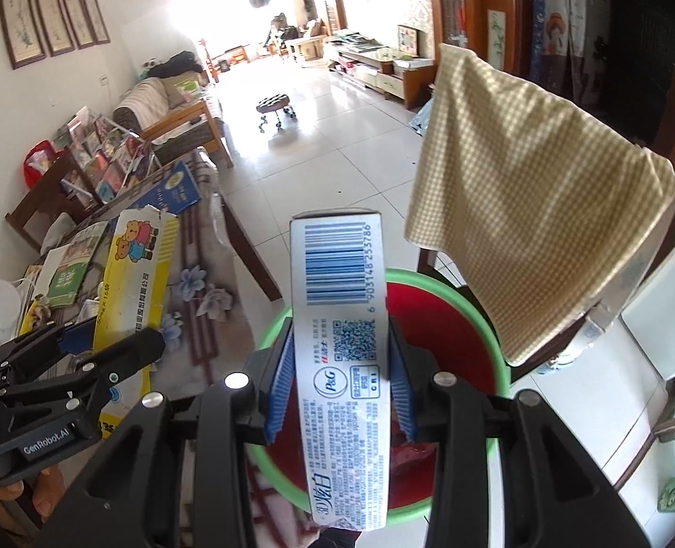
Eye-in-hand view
* **measured depth of the spot at (408, 327):** 343 millimetres.
* **measured depth of the spot at (148, 326):** 130 millimetres.
* **measured depth of the spot at (294, 286):** 111 millimetres.
* **measured depth of the spot at (421, 232):** 560 millimetres.
* **measured depth of the spot at (170, 39):** 2148 millimetres.
